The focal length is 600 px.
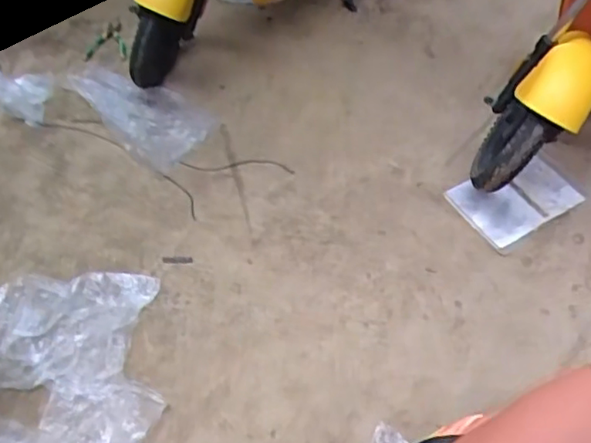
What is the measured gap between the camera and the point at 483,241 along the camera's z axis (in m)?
1.63

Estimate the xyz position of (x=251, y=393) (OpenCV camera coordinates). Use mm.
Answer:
(-99, 390, 1369)

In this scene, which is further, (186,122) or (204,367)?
(186,122)

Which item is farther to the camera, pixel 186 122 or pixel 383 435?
pixel 186 122

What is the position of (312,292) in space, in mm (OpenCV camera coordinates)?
(44, 178, 1518)

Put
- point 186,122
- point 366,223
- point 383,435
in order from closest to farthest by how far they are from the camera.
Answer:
point 383,435
point 366,223
point 186,122

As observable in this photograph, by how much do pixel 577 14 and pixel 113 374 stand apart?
4.442 feet

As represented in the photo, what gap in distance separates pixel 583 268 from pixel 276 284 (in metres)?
0.81

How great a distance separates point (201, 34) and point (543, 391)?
1701 millimetres

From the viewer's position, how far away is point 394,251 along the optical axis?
1.59m

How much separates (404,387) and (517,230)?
22.85 inches

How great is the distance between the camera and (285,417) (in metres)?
1.34

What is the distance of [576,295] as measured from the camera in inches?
60.89

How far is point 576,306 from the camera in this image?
152.4cm

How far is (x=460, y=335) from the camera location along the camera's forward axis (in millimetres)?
1463

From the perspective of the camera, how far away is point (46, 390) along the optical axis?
53.49 inches

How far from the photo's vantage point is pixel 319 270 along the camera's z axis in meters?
1.56

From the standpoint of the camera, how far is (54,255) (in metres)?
1.58

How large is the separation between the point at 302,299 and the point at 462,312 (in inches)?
15.62

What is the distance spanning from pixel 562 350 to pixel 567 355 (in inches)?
0.63

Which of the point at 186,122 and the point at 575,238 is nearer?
the point at 575,238

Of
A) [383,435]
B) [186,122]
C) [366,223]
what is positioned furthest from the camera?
[186,122]

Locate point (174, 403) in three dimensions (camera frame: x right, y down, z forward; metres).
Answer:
(-0.275, 0.414, 1.372)
